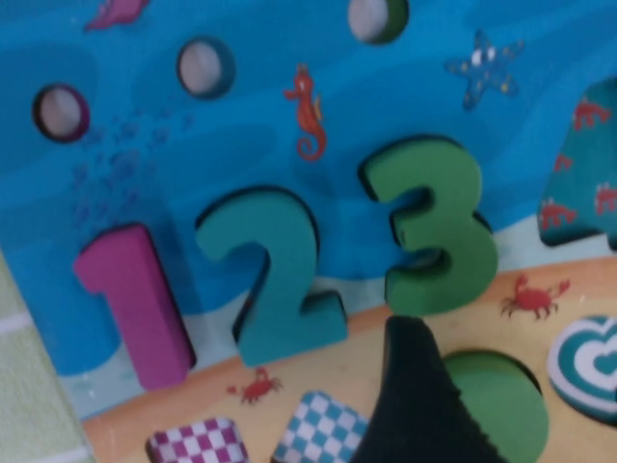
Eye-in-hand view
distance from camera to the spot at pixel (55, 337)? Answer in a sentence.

That's 155 mm.

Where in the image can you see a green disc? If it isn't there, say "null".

(501, 405)

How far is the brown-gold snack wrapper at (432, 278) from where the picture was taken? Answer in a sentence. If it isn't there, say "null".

null

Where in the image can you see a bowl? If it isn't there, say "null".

null

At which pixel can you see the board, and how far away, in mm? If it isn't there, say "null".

(241, 124), 139 mm

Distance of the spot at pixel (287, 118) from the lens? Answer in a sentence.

It's 139 mm away.

